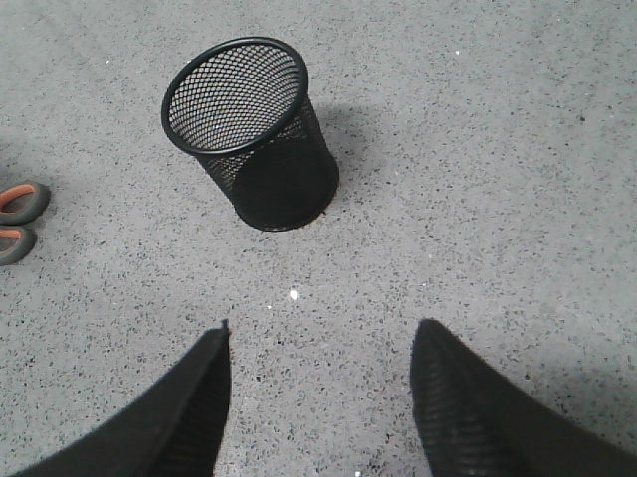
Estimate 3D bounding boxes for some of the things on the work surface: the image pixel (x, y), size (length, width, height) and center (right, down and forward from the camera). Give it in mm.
- black mesh pen holder: [241, 107]; [86, 85, 96]; [-37, -61, 318] mm

